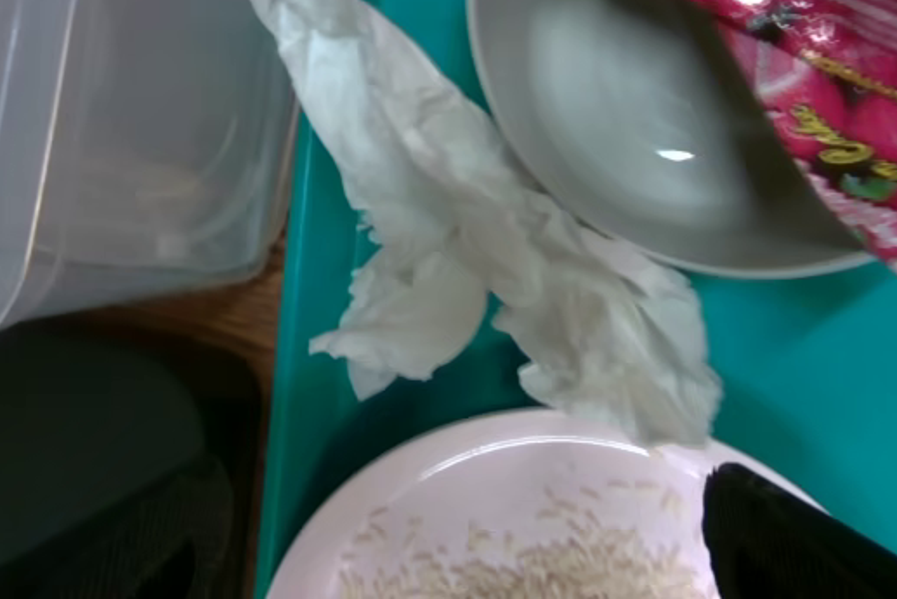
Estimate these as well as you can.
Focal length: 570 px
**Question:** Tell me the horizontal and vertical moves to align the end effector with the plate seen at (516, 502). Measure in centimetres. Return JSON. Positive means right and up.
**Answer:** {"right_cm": 1.5, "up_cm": -6.0}

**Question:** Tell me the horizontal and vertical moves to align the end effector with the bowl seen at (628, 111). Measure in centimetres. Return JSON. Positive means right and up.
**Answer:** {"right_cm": 4.7, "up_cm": 4.7}

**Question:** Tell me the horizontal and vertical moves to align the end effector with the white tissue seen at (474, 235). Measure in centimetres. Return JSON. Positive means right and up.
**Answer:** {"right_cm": 0.2, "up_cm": 2.6}

